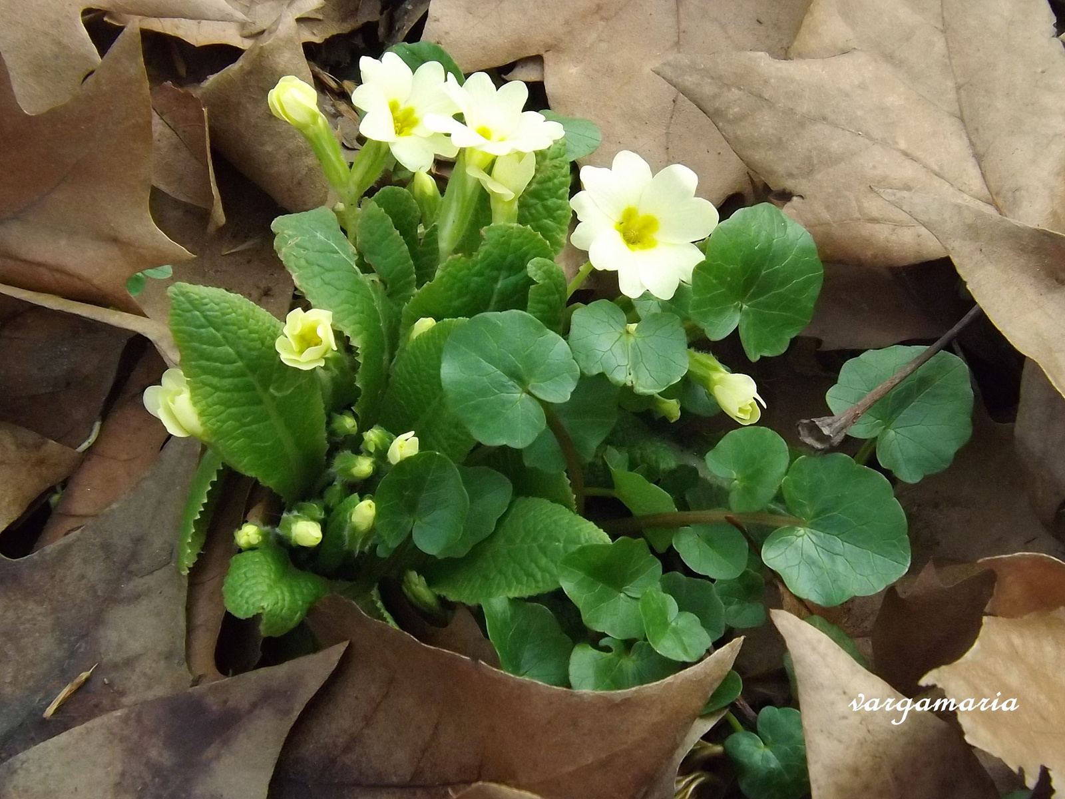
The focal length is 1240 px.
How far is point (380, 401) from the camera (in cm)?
27.9
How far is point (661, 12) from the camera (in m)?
0.321
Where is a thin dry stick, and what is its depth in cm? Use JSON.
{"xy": [848, 418], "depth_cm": 27.4}
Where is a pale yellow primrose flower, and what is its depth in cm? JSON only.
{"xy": [642, 224], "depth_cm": 26.9}
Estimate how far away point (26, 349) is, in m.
0.276
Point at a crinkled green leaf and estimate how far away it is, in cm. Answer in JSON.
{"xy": [249, 388], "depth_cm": 25.2}
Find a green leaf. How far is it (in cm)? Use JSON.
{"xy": [341, 295], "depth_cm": 26.3}
